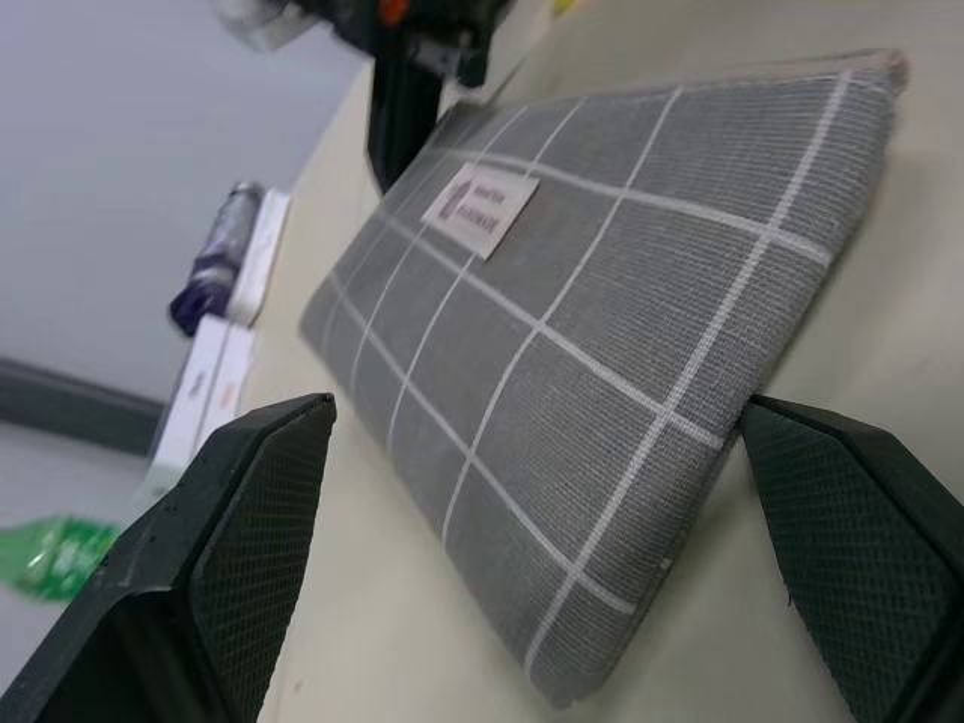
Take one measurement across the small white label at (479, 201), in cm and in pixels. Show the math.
Real size: about 2.4 cm
Edges: (453, 240), (501, 171)
Apparent size = sqrt((501 - 453)^2 + (240 - 171)^2) = 84 px
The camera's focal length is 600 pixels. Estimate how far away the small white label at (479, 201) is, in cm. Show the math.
Depth = focal length * real size / apparent size = 600 * 2.4 / 84 = 17.1 cm
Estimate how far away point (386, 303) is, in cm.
19.2
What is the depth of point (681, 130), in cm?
11.9
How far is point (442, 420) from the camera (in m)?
0.147
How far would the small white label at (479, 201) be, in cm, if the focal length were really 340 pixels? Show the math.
Depth = focal length * real size / apparent size = 340 * 2.4 / 84 = 9.7 cm
